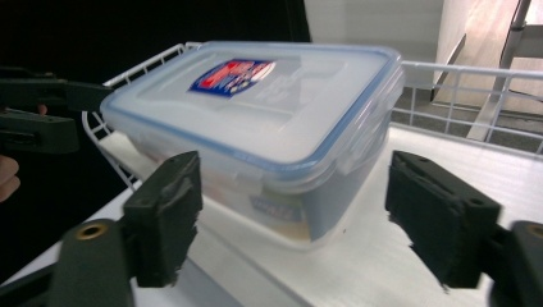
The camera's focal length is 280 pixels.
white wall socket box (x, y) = not found
camera distance the surface at x=81, y=177 minus the surface at x=369, y=189 (cm) = 72.2
the lid latch located at x=357, y=147 distance to camera (cm) = 13.5
distance from the surface at x=474, y=133 to the surface at x=391, y=82 (cm) = 141.2
